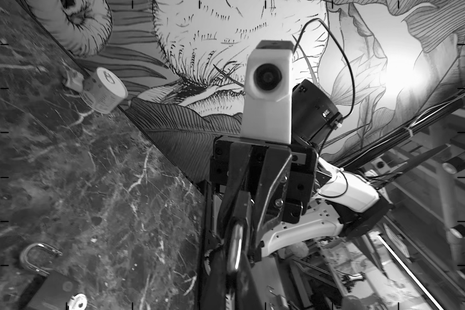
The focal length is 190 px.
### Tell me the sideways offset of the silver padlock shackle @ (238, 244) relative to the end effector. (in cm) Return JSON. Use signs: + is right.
{"right_cm": 0.5}

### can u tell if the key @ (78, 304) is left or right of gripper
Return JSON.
{"answer": "left"}

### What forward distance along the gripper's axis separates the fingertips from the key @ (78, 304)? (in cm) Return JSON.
{"answer_cm": 6.7}

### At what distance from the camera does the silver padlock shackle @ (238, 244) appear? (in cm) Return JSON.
{"answer_cm": 8.9}

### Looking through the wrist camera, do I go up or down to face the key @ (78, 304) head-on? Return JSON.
{"answer": "down"}

